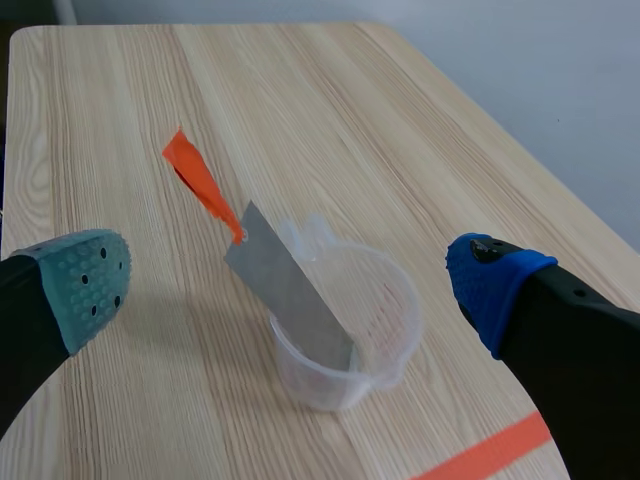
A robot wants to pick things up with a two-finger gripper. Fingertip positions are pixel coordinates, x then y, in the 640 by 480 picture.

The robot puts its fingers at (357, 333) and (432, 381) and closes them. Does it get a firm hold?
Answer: Yes

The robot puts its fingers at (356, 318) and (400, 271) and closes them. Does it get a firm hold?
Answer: Yes

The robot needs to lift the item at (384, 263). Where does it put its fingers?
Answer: [[158, 185], [324, 210]]

